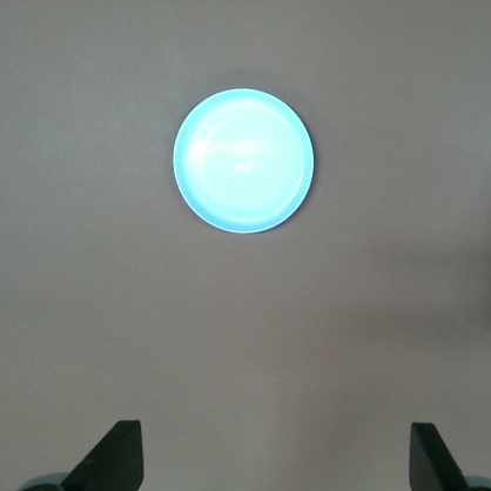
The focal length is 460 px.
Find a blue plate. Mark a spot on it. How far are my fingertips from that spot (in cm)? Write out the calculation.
Where the fingertips would meet: at (275, 448), depth: about 16.4 cm
Blue plate: at (244, 160), depth: about 60.4 cm
Forward = object depth - fingertip depth = 60.4 - 16.4 = 44.0 cm
Right of the fingertips: about -6.9 cm
Down from the fingertips: about -21.6 cm
Distance = sqrt(forward^2 + right^2 + down^2) = sqrt(44.0^2 + (-6.9)^2 + (-21.6)^2) = 49.5 cm
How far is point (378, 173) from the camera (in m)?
0.61
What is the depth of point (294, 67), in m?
0.59
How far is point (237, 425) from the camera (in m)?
0.69
